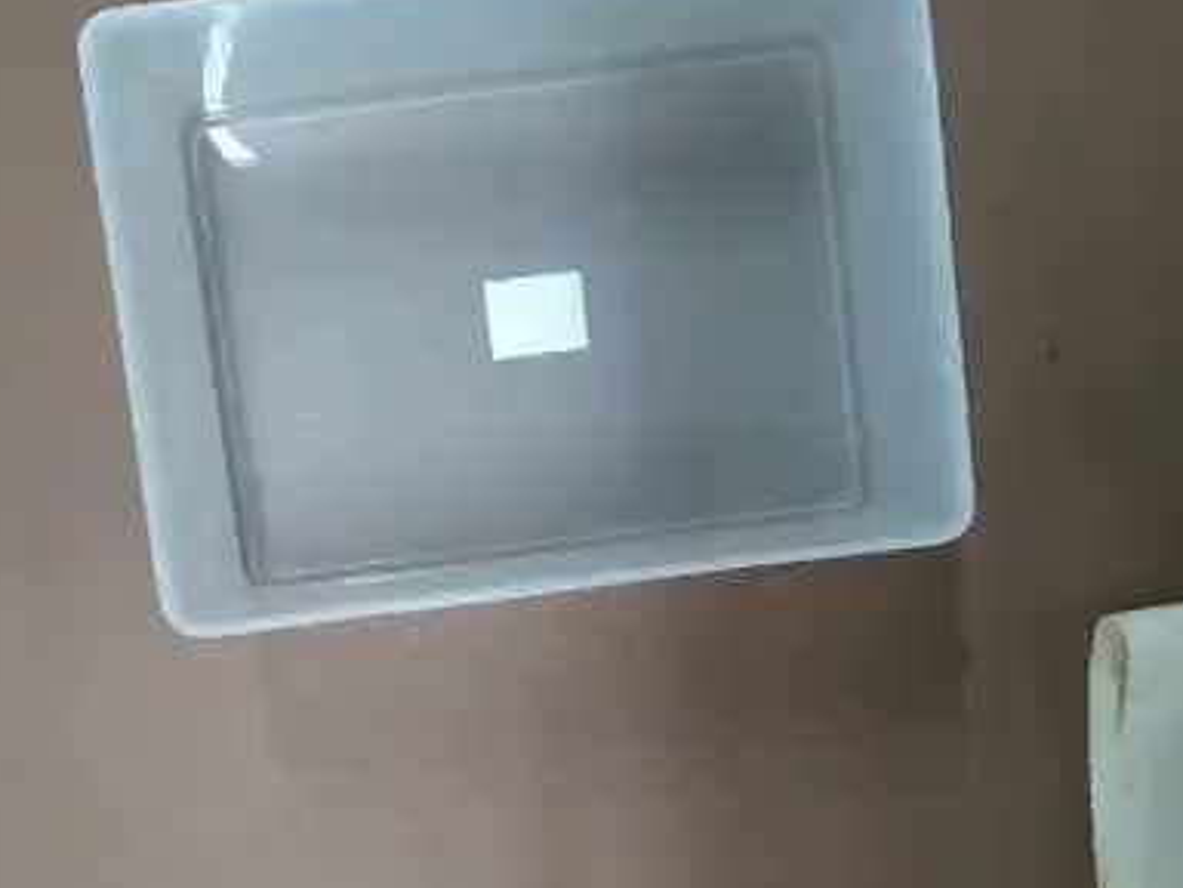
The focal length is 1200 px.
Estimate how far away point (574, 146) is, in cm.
55.4
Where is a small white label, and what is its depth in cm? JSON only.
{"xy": [537, 316], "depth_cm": 56.2}
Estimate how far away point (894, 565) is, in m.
0.569
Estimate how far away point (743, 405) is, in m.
0.566
